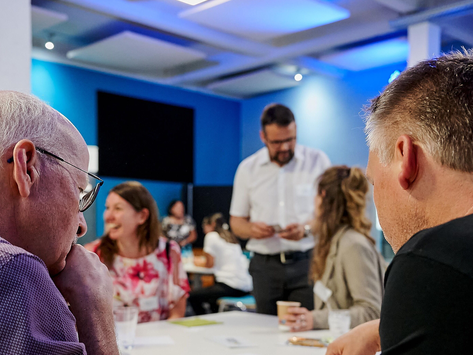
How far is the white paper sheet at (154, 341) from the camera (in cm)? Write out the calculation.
Edges: (134, 341), (173, 339)
Actual span ~ 15.1 cm
Span in pixels = sqrt((173 - 134)**2 + (341 - 339)**2) = 39 px
Focal length ~ 560 px
Distance = focal length * actual span / span in pixels = 560 * 15.1 / 39 = 216.8 cm
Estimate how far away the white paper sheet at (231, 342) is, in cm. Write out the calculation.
Edges: (212, 341), (255, 344)
Actual span ~ 16.4 cm
Span in pixels = sqrt((255 - 212)**2 + (344 - 341)**2) = 43 px
Distance = focal length * actual span / span in pixels = 560 * 16.4 / 43 = 213.6 cm
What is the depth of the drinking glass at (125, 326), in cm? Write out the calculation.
Edges: (127, 306), (127, 352)
Actual span ~ 16.2 cm
Span in pixels = 352 - 306 = 46 px
Distance = focal length * actual span / span in pixels = 560 * 16.2 / 46 = 197.2 cm
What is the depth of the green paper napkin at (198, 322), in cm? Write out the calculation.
Edges: (168, 320), (222, 322)
Actual span ~ 25.2 cm
Span in pixels = sqrt((222 - 168)**2 + (322 - 320)**2) = 54 px
Distance = focal length * actual span / span in pixels = 560 * 25.2 / 54 = 261.3 cm
